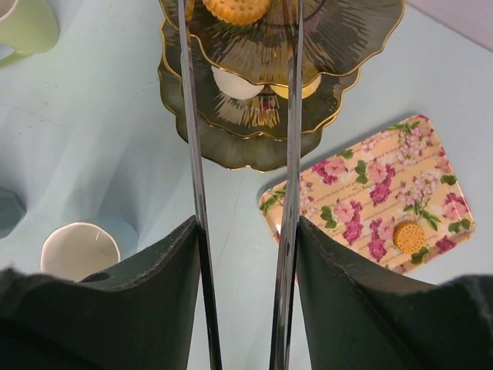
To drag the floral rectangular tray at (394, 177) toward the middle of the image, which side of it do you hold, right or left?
left
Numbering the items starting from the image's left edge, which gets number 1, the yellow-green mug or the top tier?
the yellow-green mug
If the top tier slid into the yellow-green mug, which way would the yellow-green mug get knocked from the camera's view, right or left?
left
